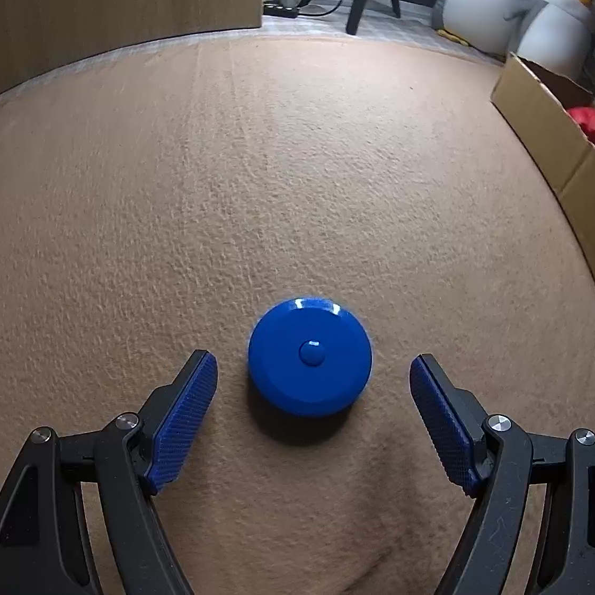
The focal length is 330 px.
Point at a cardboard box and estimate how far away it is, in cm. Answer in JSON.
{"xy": [534, 98], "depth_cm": 22.1}
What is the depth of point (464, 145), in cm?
23.4
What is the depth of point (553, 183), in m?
0.221
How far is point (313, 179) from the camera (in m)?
0.190
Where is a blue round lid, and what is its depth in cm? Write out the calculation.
Position in the image: (310, 349)
Edges: (248, 357), (371, 357)
Span in the image = 371 - 248 = 123 px
Physical span ≈ 4.8 cm
Distance from the camera = focal length * physical span / span in the image = 330 * 4.8 / 123 = 12.9 cm
